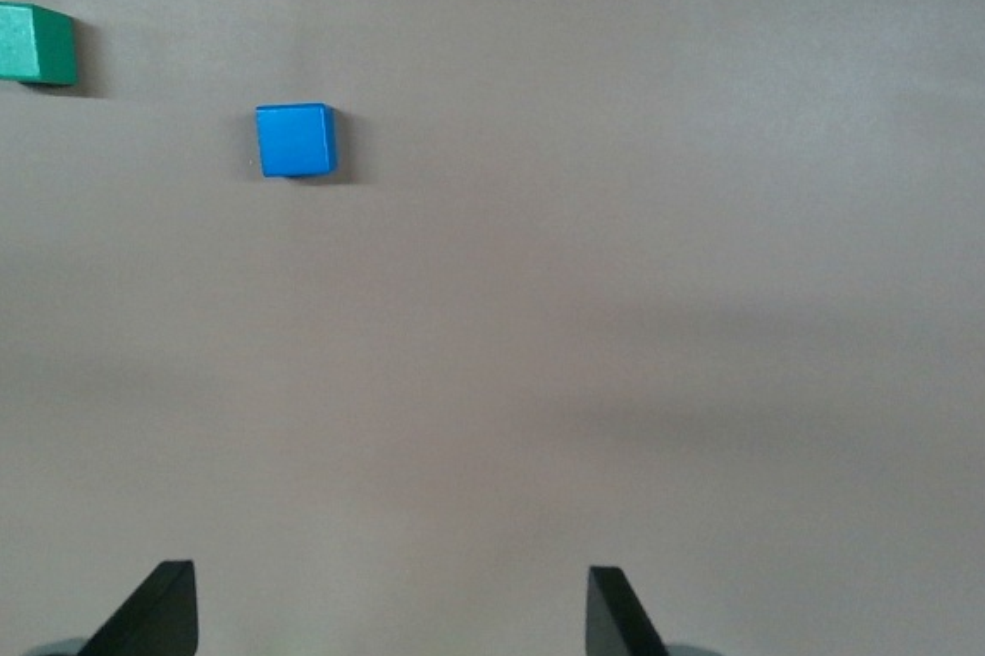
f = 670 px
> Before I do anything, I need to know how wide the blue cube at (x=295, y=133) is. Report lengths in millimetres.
55 mm
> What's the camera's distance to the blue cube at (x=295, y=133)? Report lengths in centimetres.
48.2 cm
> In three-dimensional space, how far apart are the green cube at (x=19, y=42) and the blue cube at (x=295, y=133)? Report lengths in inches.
7.8 in
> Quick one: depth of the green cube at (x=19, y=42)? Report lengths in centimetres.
46.1 cm
